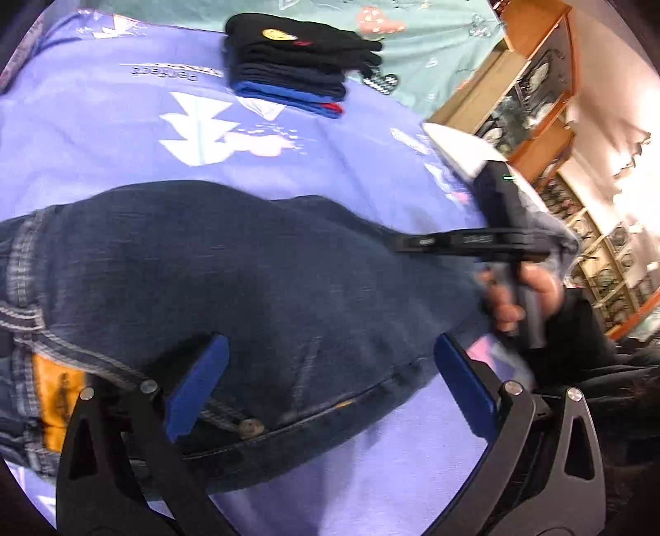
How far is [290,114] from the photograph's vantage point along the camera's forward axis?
0.354 m

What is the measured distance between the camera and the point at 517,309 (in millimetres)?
227

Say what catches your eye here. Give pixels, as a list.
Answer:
- lilac printed bedsheet [103,136]

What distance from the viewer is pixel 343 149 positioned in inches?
14.90

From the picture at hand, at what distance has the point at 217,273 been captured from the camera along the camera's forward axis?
0.115 m

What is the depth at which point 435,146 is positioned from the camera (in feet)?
2.516

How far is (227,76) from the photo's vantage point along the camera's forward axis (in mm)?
295

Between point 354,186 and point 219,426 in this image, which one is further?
point 354,186

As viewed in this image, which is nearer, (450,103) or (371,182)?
(371,182)

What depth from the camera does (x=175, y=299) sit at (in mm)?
98

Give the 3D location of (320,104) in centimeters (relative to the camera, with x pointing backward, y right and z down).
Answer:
(-39.3, -1.8, -28.4)

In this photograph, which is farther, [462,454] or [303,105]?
[303,105]

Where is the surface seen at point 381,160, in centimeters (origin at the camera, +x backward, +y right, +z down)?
(-44.4, 9.6, -19.1)

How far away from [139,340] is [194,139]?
0.737 ft

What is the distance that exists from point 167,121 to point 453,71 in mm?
1034

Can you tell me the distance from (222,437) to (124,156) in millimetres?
235

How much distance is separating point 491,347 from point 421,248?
150 millimetres

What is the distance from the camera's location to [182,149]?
0.204 meters
